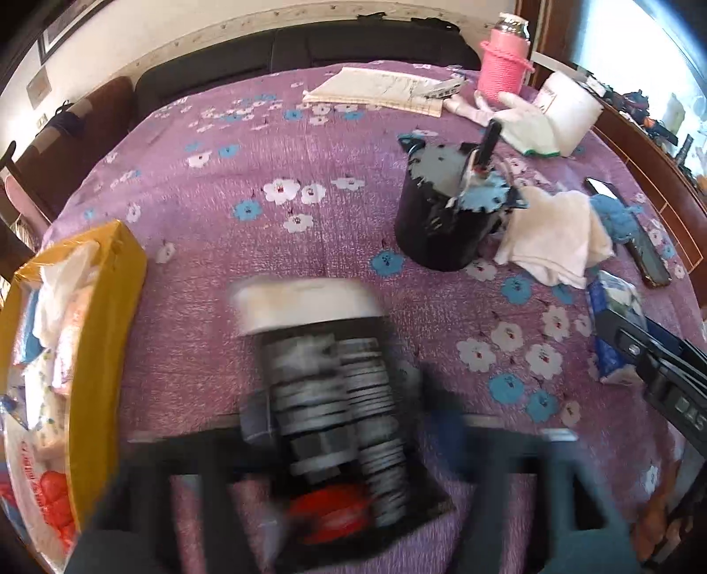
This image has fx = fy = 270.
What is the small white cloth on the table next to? The white cloth is next to the black pot-like container.
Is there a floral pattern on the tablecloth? Yes, it has flowers
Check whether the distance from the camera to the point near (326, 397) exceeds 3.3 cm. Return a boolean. True
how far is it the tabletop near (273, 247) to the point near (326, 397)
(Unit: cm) Roughly 11.3 cm
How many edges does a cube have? A cube has twelve edges.
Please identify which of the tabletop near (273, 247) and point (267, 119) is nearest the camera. The tabletop near (273, 247)
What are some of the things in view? Black pot, pink bottle, yellow box, phone, cloth, gripper
